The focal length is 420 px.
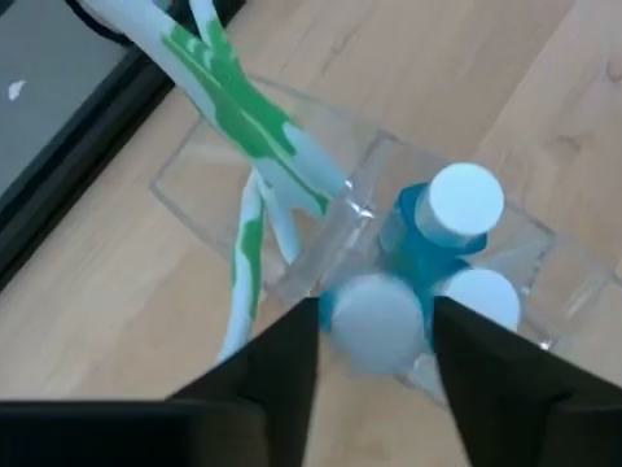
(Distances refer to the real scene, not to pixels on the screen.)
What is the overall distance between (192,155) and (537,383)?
0.669 ft

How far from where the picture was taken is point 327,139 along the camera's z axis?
0.226 m

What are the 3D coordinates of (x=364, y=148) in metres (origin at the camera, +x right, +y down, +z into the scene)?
(0.029, -0.045, 0.224)

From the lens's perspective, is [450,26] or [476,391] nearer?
[476,391]

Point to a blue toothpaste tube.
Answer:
[363,318]

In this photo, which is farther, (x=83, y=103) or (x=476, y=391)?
(x=83, y=103)

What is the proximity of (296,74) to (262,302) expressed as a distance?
0.126m

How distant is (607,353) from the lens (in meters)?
0.198

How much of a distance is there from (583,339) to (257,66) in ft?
0.733

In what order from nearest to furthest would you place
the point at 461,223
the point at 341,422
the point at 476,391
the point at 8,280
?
the point at 476,391 < the point at 461,223 < the point at 341,422 < the point at 8,280

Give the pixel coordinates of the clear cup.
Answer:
(306, 226)

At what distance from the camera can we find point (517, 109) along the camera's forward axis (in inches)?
8.84

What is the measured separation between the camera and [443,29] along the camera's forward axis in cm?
23.6

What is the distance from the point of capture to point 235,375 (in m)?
0.066

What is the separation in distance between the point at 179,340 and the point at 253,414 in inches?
6.67

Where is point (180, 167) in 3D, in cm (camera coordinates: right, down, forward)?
(-6.9, -3.5, 22.7)

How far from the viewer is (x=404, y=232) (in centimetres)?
11.6

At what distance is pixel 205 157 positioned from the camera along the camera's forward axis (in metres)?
0.227

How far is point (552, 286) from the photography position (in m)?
0.205
